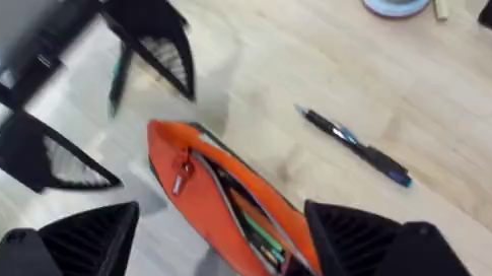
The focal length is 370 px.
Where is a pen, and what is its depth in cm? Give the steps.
Location: (377, 158)
Endpoints: (302, 107), (411, 182)
Size in the image = sqrt((411 - 302)^2 + (182 - 107)^2) = 132 px
True size: about 13.6 cm
Depth = focal length * true size / size in the image = 370 * 13.6 / 132 = 38.1 cm
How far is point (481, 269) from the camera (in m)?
0.353
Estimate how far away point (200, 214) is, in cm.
35.8
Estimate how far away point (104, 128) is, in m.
0.452
